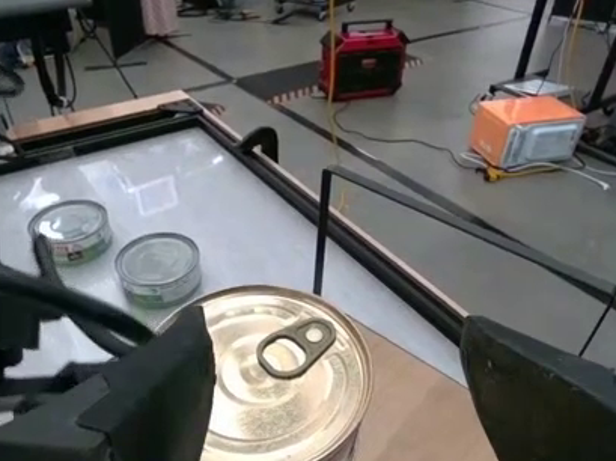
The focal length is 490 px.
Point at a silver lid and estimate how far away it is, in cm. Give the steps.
Position in the image: (158, 259)
Edges: (116, 258), (198, 258)
Span in the image = 198 − 116 = 82 px
Actual span ≈ 8.4 cm
Depth = focal length × actual span ÷ span in the image = 490 × 8.4 ÷ 82 = 50.2 cm
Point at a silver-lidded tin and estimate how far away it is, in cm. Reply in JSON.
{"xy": [71, 222], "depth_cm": 54.5}
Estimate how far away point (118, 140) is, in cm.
76.4
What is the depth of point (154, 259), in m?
0.500
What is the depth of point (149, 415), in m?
0.069
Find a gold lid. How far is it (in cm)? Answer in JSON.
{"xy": [285, 415], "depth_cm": 16.2}
